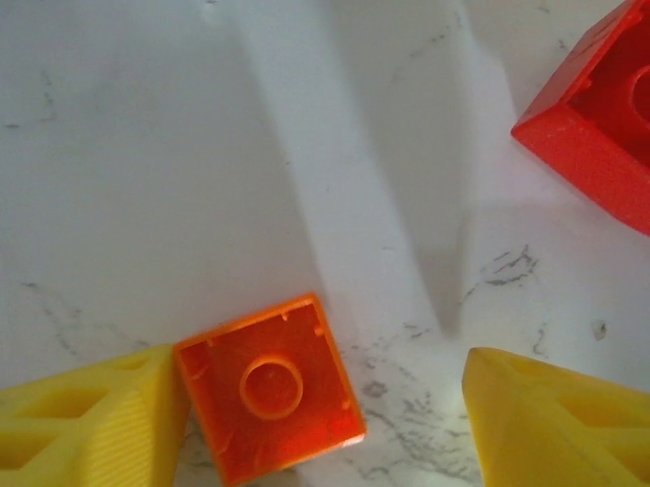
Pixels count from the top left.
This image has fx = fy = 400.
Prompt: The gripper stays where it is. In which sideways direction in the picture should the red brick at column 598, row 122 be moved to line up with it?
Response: left

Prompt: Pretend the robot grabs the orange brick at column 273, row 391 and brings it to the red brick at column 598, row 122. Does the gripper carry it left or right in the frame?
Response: right

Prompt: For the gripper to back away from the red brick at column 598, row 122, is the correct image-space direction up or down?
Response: down

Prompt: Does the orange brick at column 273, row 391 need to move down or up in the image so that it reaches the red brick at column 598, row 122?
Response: up

